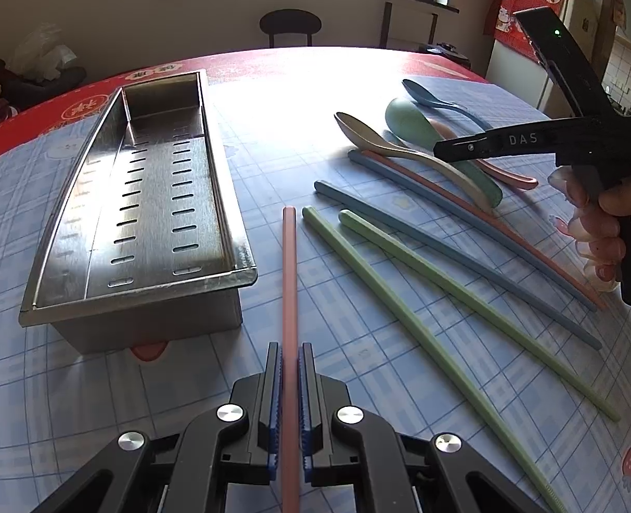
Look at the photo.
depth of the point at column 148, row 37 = 34 in
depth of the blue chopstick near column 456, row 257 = 7 in
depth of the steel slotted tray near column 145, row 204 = 7 in
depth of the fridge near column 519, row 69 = 53 in
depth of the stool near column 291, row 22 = 40 in
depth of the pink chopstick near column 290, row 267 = 6 in
